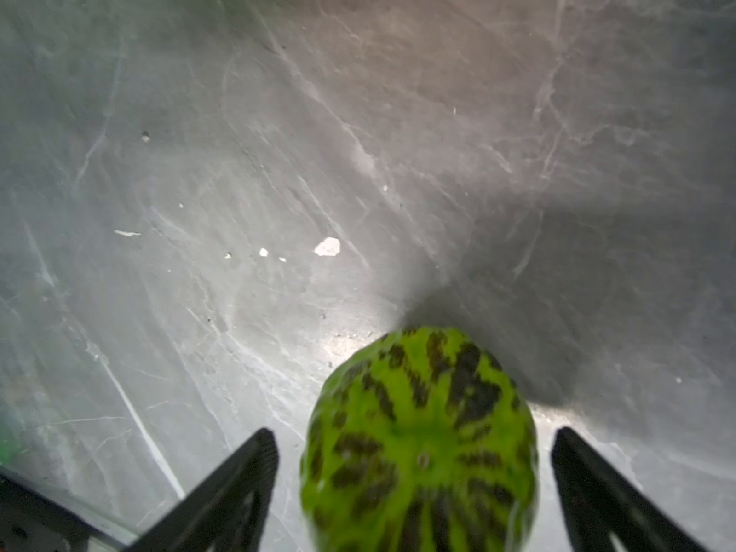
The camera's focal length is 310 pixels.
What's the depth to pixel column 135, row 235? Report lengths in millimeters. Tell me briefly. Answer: The z-distance from the camera to pixel column 135, row 235 is 194 millimeters.
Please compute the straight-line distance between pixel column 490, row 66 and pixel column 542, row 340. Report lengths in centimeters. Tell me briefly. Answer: From pixel column 490, row 66 to pixel column 542, row 340 it is 11 centimeters.
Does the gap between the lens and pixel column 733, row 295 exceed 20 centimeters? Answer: No.
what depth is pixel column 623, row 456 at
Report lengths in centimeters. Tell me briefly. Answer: In camera coordinates, pixel column 623, row 456 has a depth of 12 centimeters.
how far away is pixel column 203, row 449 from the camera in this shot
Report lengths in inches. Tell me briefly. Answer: Pixel column 203, row 449 appears at a camera distance of 8 inches.
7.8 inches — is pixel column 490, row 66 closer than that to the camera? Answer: Yes.
